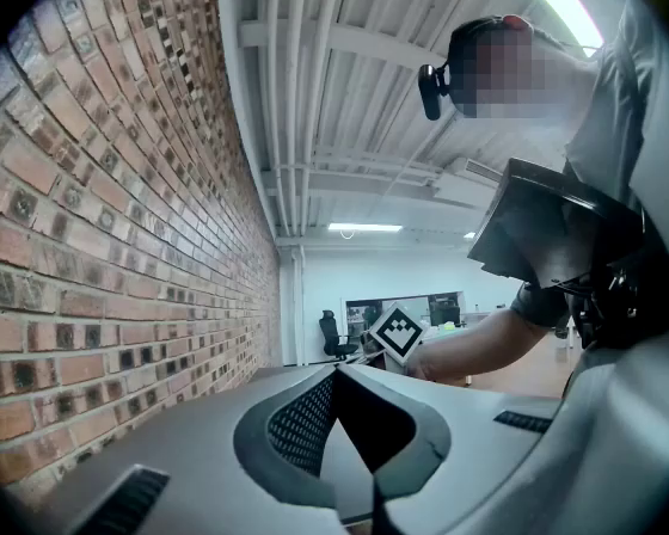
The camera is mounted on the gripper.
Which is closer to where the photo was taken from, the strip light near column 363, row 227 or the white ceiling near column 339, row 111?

white ceiling

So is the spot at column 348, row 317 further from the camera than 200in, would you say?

no

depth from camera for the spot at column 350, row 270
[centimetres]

399.1

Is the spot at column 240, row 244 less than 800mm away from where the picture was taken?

no

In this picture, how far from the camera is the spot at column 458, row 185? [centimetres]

212.6

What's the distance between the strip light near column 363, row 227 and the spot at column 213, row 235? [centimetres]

221.2

